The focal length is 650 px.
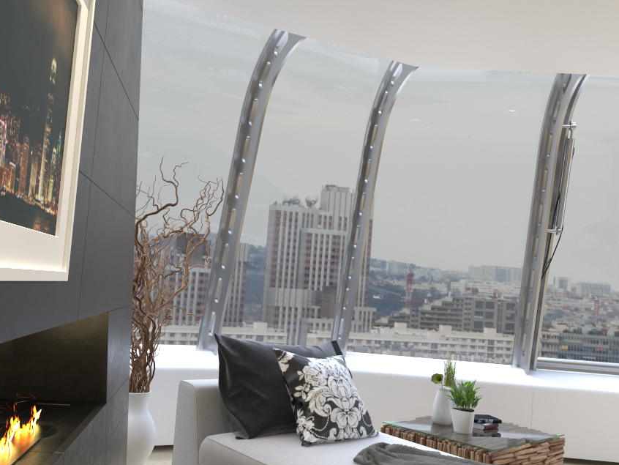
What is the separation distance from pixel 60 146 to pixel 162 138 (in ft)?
11.4

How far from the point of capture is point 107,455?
2.90 metres

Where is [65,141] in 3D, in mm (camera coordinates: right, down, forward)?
(-607, -226, 1620)

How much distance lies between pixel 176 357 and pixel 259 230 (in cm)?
126

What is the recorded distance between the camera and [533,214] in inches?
225

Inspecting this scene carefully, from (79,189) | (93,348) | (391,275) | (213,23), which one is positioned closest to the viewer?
(79,189)

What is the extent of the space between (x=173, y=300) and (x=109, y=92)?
333 cm

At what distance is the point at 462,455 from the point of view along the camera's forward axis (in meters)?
4.03

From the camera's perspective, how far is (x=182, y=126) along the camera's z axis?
5.03m

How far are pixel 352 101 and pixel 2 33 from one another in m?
4.56

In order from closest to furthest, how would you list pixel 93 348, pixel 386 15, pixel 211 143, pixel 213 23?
1. pixel 93 348
2. pixel 386 15
3. pixel 213 23
4. pixel 211 143

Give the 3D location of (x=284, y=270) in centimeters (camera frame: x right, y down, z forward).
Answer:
(-22, 34, 573)

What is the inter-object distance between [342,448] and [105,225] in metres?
1.90

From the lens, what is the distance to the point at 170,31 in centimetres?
466

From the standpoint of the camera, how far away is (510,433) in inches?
175

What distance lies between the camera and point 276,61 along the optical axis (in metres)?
4.84

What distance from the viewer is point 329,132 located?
558 cm

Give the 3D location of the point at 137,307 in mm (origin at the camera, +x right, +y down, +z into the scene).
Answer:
(-1058, 465, 3992)

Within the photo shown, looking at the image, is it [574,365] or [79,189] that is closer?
[79,189]

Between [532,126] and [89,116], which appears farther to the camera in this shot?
[532,126]

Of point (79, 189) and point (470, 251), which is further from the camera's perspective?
point (470, 251)

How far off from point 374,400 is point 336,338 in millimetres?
758

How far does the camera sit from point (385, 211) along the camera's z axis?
5.87 meters
